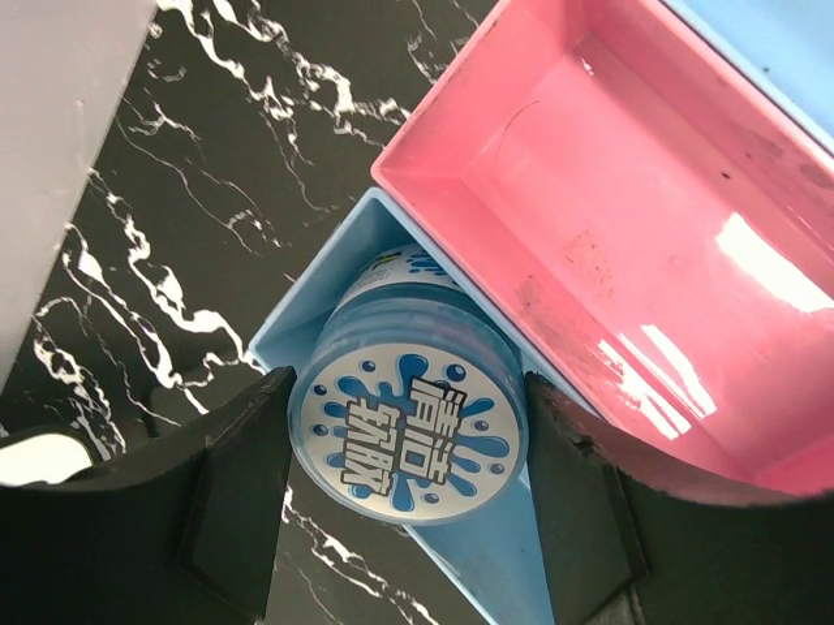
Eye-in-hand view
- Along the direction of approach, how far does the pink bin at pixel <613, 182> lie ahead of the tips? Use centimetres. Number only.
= 7.2
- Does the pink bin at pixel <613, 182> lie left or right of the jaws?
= right
